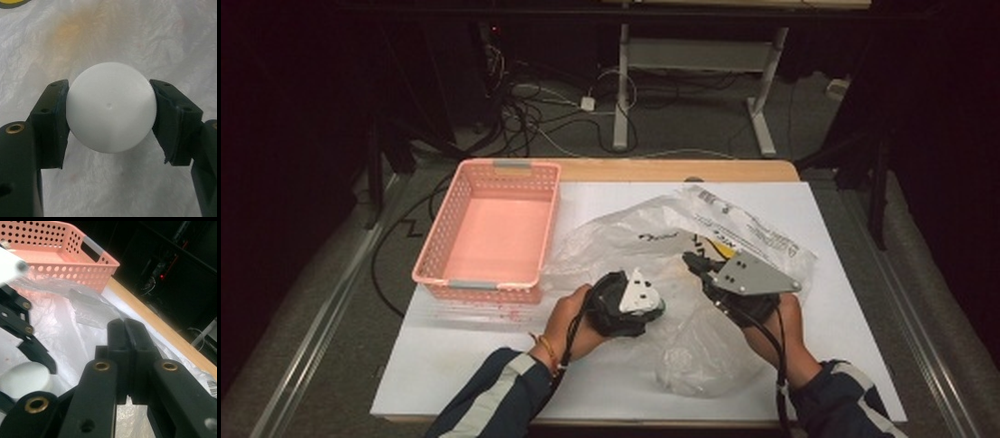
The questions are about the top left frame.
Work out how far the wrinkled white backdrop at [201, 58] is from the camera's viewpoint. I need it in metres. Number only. 0.168
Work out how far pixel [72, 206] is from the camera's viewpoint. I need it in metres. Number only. 0.136
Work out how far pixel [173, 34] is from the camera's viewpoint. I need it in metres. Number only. 0.186
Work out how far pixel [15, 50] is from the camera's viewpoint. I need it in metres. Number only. 0.222
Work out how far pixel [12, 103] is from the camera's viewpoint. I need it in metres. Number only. 0.190
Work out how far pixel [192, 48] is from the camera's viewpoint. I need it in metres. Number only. 0.174
